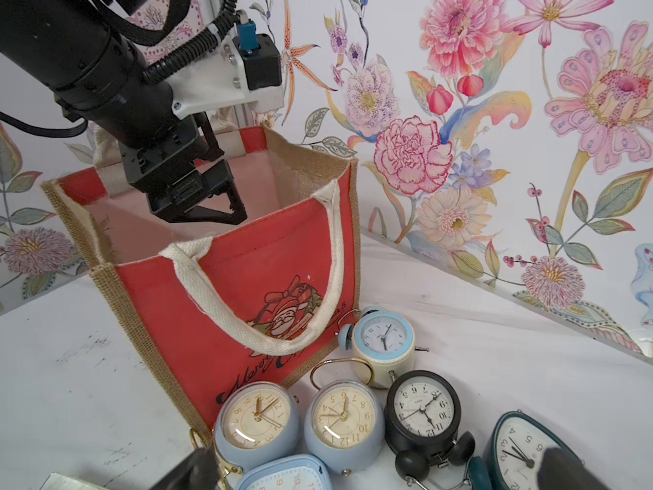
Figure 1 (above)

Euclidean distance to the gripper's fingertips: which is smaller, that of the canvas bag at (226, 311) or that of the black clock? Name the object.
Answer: The canvas bag
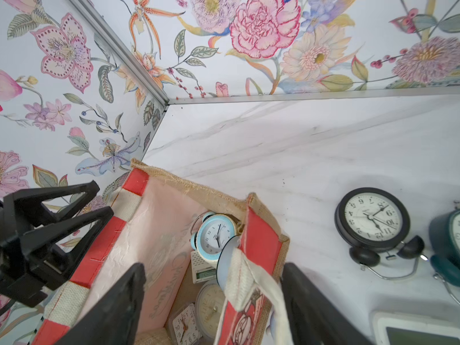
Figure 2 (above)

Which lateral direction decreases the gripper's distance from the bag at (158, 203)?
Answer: Left
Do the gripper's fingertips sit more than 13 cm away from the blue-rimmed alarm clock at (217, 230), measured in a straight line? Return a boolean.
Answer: True
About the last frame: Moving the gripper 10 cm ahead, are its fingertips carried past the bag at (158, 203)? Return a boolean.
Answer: False
